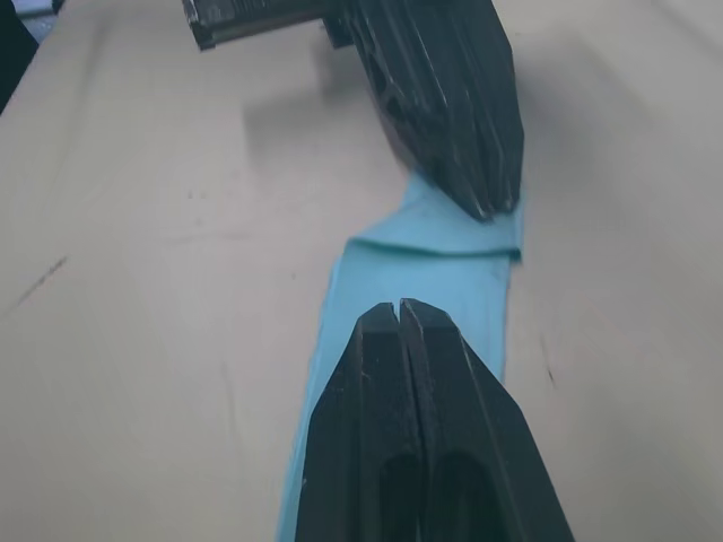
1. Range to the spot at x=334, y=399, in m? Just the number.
0.069
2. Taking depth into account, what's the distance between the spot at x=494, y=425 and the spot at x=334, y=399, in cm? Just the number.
2.4
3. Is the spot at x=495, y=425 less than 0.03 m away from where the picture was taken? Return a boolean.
False
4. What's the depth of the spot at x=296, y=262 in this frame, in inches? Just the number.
5.0
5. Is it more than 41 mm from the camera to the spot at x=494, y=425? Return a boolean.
True
